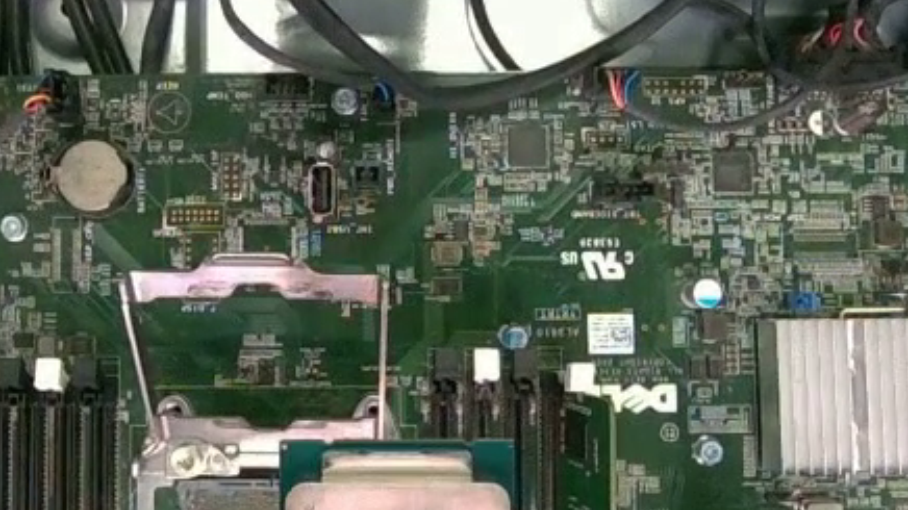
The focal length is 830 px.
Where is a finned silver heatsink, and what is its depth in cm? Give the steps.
Position in the image: (852, 398)
Endpoints: (849, 319), (853, 475)
Apparent size = sqrt((853 - 849)**2 + (475 - 319)**2) = 156 px
True size ~ 4.1 cm
Distance from the camera = focal length * true size / apparent size = 830 * 4.1 / 156 = 21.8 cm
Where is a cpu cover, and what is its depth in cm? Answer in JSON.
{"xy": [250, 284], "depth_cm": 22.7}
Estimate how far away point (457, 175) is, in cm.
23.4
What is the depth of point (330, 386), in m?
0.23
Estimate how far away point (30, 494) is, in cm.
22.6
